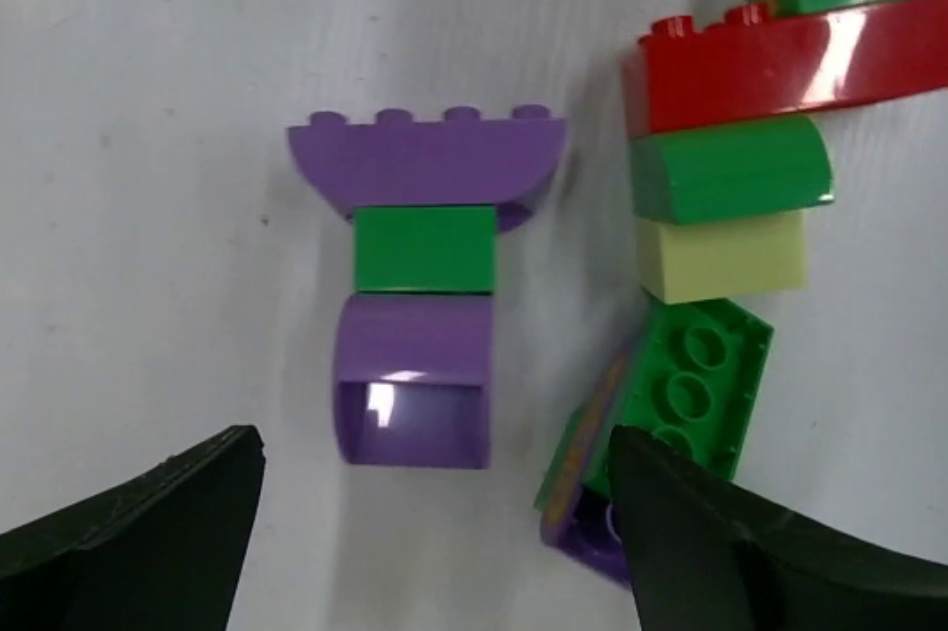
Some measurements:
To grab the long green brick at x=732, y=171 from the side while staying clear of the small green lego at x=410, y=249, approach from its left or right side, camera's view?
Answer:
Right.
Is the list [the small green lego at x=410, y=249, the long green brick at x=732, y=171] already sorted by image x from smallest to largest, with x growing rightward?
Answer:
Yes.
